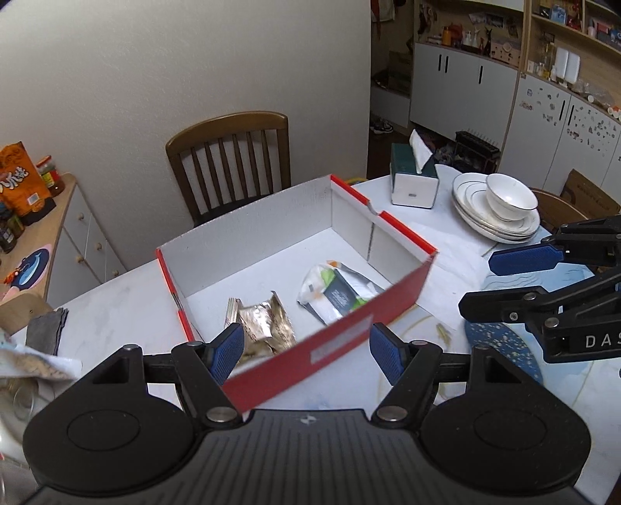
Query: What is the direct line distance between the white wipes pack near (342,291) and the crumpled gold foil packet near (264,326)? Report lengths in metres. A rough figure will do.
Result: about 0.11 m
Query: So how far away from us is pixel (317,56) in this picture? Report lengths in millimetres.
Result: about 951 mm
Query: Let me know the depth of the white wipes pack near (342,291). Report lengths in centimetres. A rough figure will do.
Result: about 36 cm
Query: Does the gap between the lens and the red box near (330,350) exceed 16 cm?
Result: yes
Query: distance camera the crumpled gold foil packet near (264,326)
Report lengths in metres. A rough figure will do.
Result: about 0.33 m
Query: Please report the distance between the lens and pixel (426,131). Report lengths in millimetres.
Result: about 2341 mm
